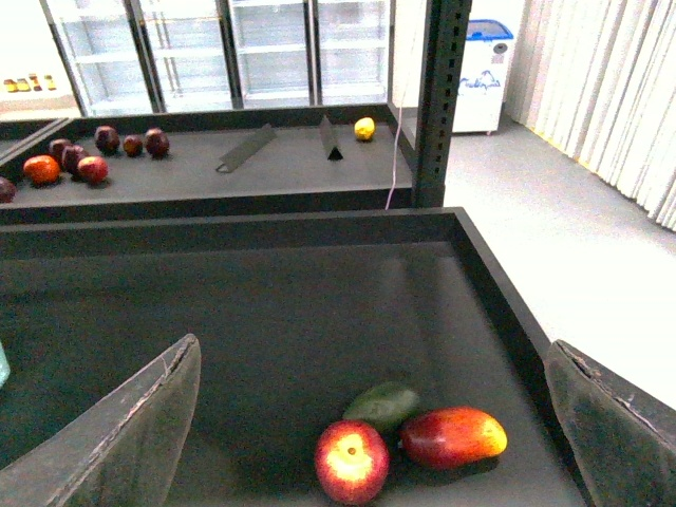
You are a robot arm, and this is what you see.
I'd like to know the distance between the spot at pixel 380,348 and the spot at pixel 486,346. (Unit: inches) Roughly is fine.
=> roughly 6 inches
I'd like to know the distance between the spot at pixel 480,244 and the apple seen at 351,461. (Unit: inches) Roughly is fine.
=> roughly 19 inches
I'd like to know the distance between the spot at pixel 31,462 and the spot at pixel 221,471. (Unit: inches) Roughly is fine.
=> roughly 19 inches
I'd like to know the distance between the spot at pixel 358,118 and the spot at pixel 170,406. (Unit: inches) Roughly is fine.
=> roughly 62 inches
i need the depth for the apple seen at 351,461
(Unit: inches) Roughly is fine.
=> roughly 17 inches
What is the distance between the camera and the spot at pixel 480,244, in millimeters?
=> roughly 783 millimeters
